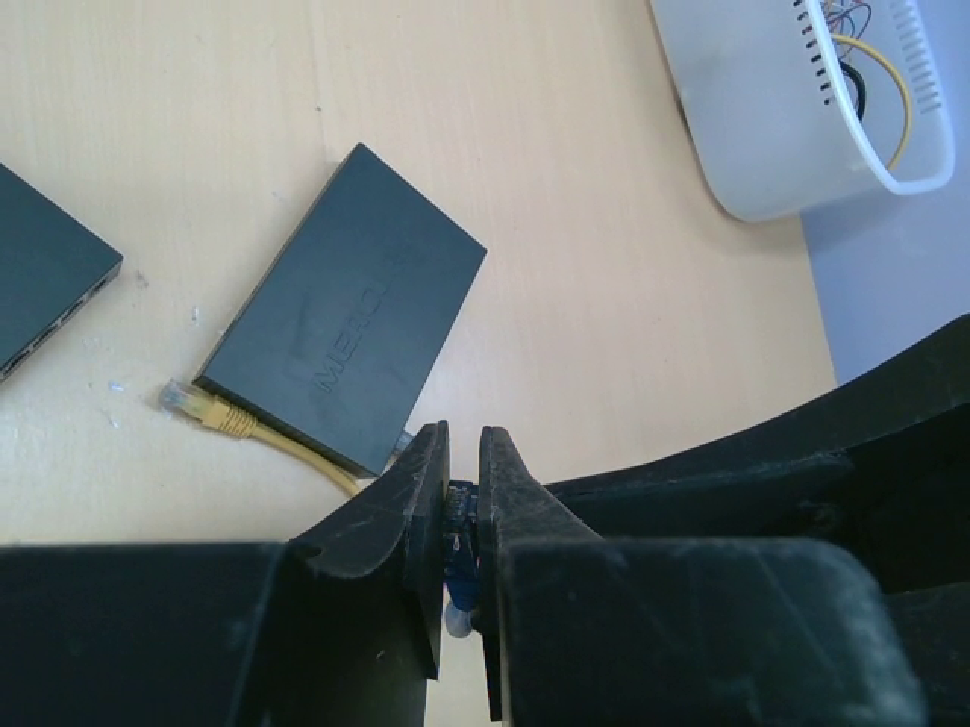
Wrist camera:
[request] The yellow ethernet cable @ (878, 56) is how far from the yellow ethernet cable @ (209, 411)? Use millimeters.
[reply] 677
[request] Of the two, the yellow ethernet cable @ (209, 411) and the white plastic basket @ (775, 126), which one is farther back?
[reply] white plastic basket
